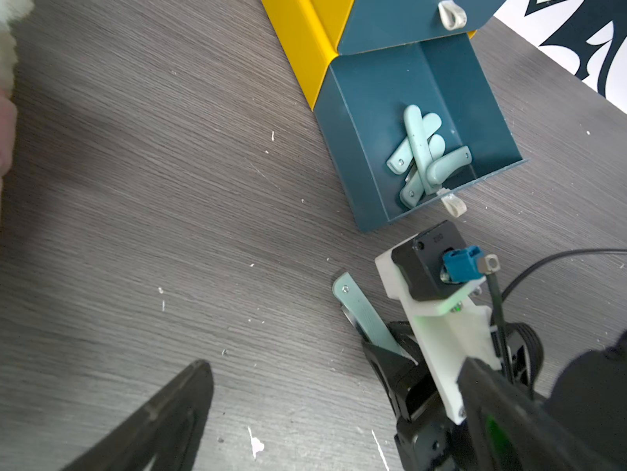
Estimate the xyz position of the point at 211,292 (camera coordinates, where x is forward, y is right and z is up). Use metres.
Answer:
(0.219, -0.081, -0.042)

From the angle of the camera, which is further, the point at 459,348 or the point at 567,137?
the point at 567,137

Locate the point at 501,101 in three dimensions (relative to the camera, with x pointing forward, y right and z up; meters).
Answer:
(0.372, 0.284, 0.190)

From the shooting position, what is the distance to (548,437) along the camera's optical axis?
5.8 cm

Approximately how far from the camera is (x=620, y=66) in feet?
1.438

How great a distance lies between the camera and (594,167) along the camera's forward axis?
405 mm

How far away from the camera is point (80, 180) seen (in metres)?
0.211

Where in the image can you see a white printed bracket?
[450, 327]

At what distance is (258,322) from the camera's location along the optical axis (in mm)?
223

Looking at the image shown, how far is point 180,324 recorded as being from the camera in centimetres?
20.9

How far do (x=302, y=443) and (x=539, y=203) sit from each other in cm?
40.4

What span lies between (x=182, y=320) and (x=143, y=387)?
4.5 cm

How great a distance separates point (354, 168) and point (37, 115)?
250 mm

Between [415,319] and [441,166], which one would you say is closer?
[415,319]

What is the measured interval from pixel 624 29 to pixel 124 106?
73.4 centimetres

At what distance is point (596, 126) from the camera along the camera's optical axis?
1.421 ft

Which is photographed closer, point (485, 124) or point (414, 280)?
point (414, 280)

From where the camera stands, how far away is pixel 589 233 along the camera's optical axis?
364mm

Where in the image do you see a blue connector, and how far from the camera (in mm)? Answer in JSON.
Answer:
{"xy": [462, 264], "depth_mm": 129}
